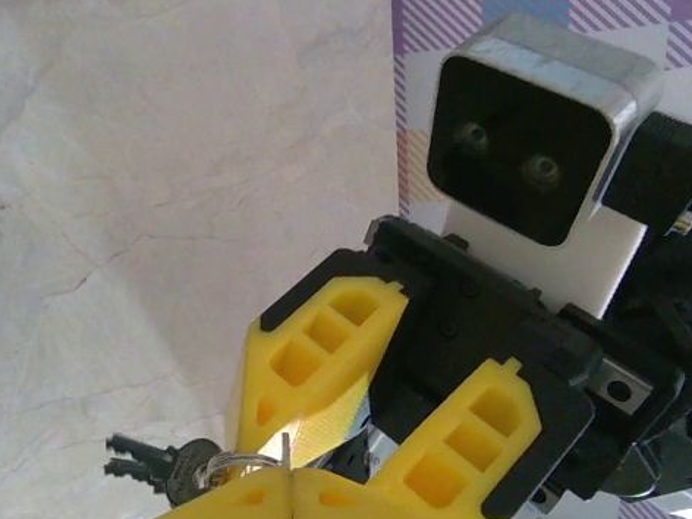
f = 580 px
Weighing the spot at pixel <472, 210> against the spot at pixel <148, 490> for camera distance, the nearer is the spot at pixel <472, 210>.
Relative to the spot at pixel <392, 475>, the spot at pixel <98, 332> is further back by 15.9 cm.
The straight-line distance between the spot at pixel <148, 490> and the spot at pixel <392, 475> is 25.1 cm.
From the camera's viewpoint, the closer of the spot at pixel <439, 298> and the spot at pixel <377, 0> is the spot at pixel <439, 298>.
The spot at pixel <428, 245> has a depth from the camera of 17.1 cm.
